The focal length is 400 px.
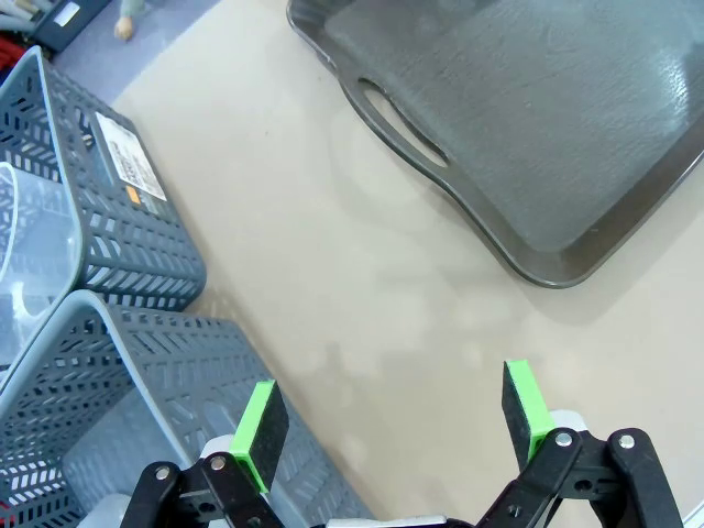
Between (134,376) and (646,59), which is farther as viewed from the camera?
(646,59)

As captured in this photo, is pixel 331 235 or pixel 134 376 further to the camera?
pixel 331 235

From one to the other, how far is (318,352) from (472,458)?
0.121 m

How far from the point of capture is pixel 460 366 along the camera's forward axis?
9.22 inches

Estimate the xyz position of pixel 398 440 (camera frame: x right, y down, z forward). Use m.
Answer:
(0.028, 0.108, 0.238)

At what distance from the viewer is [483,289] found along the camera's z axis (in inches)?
9.25

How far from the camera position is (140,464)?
27.3 centimetres

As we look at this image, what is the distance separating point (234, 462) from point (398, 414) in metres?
0.162

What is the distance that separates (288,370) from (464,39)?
0.866 feet

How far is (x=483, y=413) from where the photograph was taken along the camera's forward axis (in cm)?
22.8

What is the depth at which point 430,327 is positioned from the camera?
0.241 metres

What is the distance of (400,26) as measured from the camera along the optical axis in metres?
0.260

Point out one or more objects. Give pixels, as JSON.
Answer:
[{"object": "clear plastic vessel", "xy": [28, 259]}, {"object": "grey mesh basket", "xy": [133, 220]}]

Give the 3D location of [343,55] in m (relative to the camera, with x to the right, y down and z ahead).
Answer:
(-0.008, -0.155, 0.260)

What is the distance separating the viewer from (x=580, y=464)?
8.2cm

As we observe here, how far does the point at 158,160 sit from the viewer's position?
0.303m

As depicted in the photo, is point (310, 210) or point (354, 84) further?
point (310, 210)

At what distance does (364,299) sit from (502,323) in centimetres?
8.7
